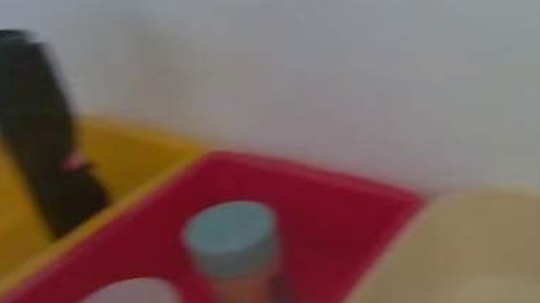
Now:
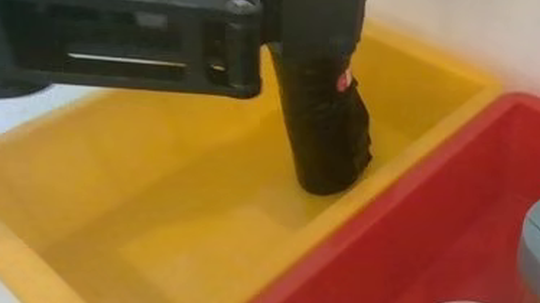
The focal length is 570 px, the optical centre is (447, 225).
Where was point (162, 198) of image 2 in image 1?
out of view
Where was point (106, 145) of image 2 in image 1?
out of view
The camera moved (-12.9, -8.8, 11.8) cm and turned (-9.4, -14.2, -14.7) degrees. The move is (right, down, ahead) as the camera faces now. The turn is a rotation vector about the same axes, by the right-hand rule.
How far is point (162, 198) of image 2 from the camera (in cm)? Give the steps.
In image 1: out of view, so can't triangulate
Depth ≈ 35.2 cm
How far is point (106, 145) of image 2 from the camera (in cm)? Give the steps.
In image 1: out of view, so can't triangulate
Depth ≈ 32.5 cm
